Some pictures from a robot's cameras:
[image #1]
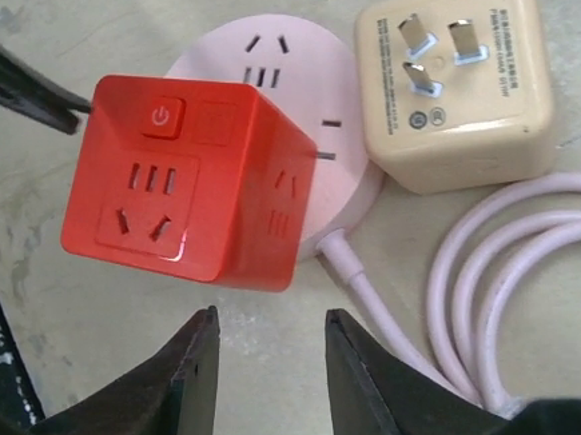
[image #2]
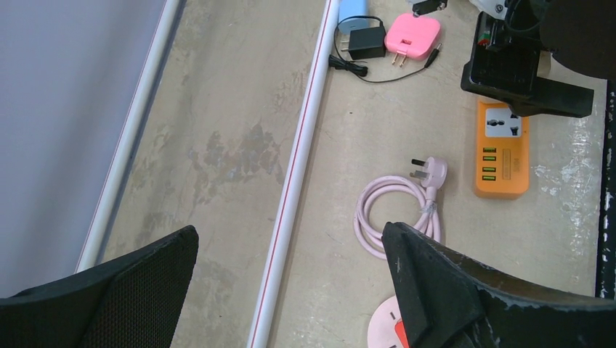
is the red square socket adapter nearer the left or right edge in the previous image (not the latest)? left
